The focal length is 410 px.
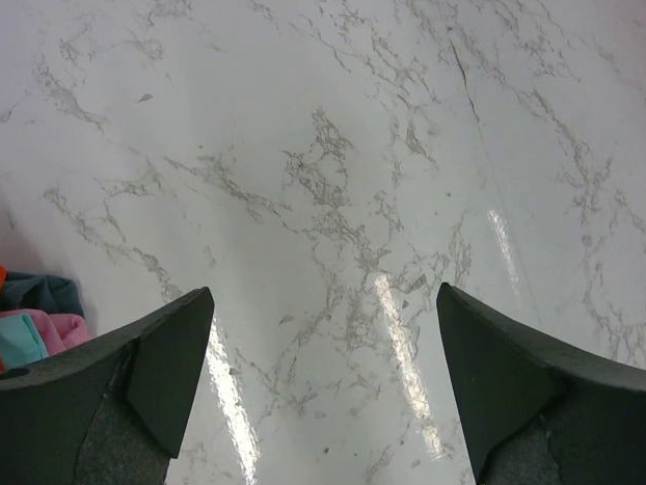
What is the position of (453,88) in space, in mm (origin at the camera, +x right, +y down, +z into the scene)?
(129, -152, 400)

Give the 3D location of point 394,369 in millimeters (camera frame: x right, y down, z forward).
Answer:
(66, 118, 378)

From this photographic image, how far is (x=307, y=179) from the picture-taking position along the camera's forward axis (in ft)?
1.22

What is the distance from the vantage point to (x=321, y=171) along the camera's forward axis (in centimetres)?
37.5

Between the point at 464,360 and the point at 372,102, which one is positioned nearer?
the point at 464,360

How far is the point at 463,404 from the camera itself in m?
0.12

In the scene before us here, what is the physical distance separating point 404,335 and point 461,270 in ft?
0.28

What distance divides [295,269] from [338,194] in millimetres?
79

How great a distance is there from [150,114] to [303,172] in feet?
0.47

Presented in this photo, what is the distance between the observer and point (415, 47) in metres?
0.40

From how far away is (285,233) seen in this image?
367 millimetres

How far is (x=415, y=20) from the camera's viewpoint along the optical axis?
0.40 meters

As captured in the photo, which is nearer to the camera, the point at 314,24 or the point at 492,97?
the point at 314,24

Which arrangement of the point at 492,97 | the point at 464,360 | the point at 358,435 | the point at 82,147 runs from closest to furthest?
the point at 464,360
the point at 82,147
the point at 358,435
the point at 492,97

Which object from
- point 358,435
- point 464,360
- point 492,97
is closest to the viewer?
point 464,360

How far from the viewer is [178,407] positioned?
0.383 feet

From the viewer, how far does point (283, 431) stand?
359 mm

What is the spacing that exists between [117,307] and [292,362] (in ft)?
0.51

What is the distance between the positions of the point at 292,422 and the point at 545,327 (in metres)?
0.27

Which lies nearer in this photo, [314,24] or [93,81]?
[93,81]

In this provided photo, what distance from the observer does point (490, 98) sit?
1.331ft

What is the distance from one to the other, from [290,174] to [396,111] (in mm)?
120

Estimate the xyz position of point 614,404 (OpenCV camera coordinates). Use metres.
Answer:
(0.042, 0.023, 0.057)
